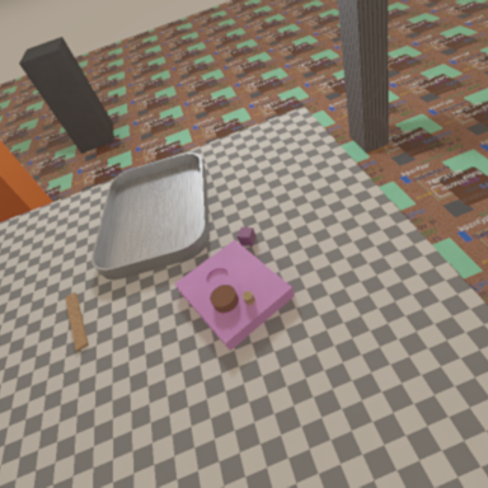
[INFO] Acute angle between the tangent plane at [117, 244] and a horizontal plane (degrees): 0°
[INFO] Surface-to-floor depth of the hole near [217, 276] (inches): 0.2 inches
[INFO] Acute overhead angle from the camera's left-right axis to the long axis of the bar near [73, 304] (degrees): 62°
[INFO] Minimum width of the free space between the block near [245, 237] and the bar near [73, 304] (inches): 11.1 inches
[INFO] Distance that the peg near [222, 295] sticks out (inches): 0.6 inches
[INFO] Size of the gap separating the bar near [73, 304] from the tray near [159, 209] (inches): 2.0 inches
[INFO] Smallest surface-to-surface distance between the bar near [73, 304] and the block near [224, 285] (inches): 6.1 inches
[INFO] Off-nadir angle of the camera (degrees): 46°
